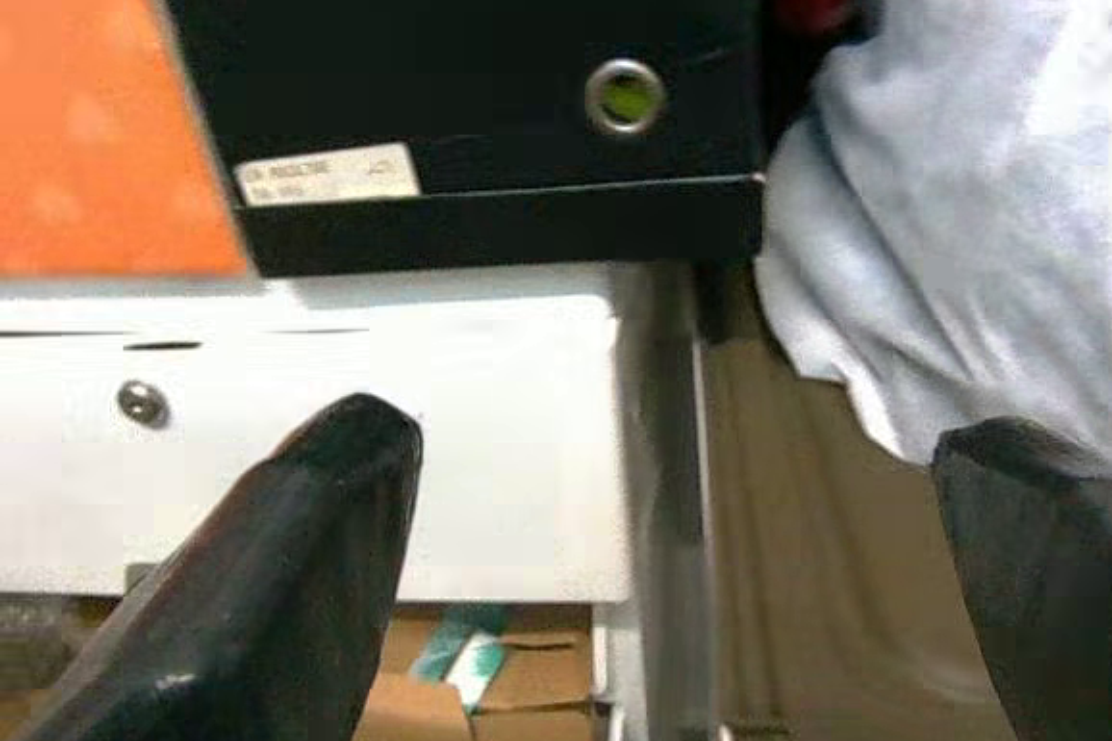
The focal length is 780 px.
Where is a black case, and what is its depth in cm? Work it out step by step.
Position in the image: (483, 83)
Edge pixels: (202, 113), (768, 113)
Size in pixels = 768 - 202 = 566 px
Physical size ≈ 19.4 cm
Distance = focal length × physical size / size in pixels = 780 × 19.4 / 566 = 26.7 cm
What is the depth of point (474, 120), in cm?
25.9
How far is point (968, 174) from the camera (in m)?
0.244
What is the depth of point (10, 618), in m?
0.427
